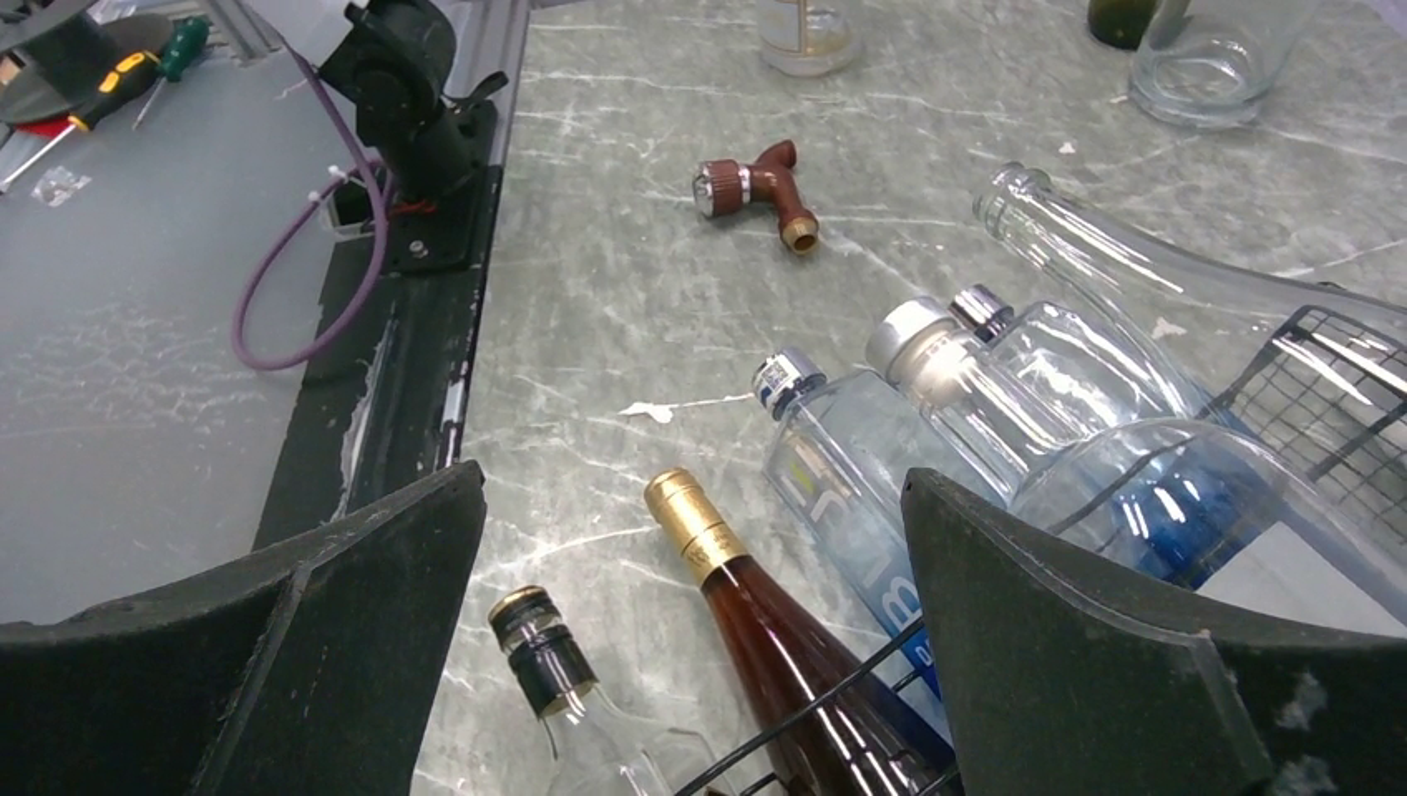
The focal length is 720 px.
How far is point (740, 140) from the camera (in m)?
0.575
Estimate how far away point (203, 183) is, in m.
0.637
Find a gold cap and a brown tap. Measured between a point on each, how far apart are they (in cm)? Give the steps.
Gold cap: pixel (686, 514), depth ≈ 35.3 cm
Brown tap: pixel (735, 183), depth ≈ 50.5 cm
Difference in the image plane ≈ 20.9 cm
Depth difference = 50.5 - 35.3 = 15.2 cm
Straight-line distance = √(difference in the image plane² + depth difference²) = √(20.9² + 15.2²) = 25.8 cm
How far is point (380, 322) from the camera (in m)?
0.513
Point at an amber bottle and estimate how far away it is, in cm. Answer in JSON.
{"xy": [861, 747], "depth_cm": 27.6}
